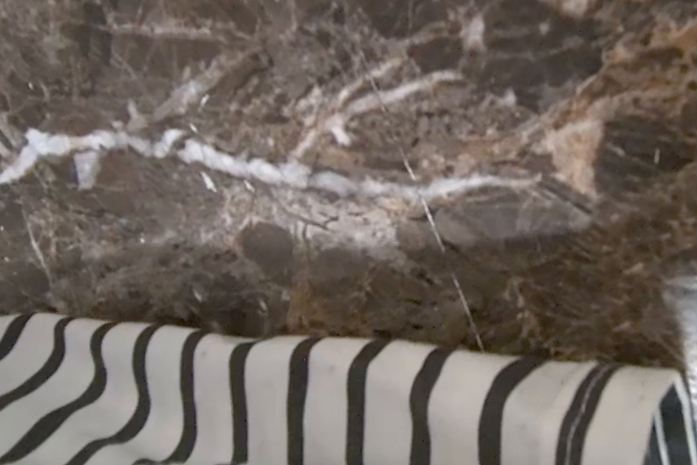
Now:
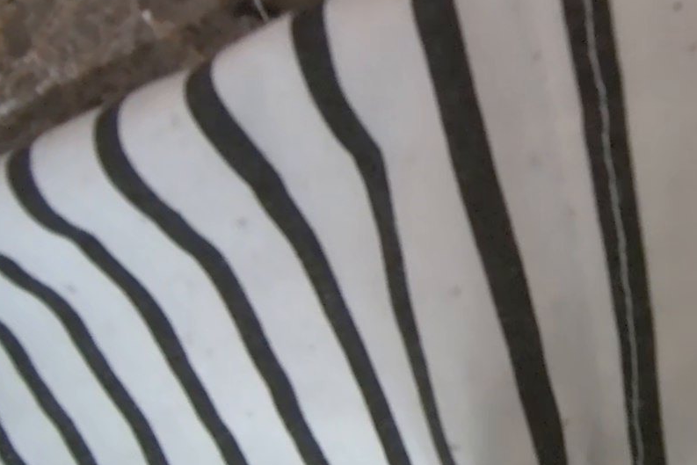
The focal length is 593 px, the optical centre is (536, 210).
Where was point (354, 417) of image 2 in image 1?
out of view
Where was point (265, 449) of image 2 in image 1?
out of view
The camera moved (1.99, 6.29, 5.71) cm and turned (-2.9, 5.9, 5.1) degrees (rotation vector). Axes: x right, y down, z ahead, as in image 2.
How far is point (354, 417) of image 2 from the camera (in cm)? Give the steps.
Same point in image 1: out of view, so can't triangulate
Depth ≈ 9.7 cm
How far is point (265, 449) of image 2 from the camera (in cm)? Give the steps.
Same point in image 1: out of view, so can't triangulate
Depth ≈ 10.4 cm
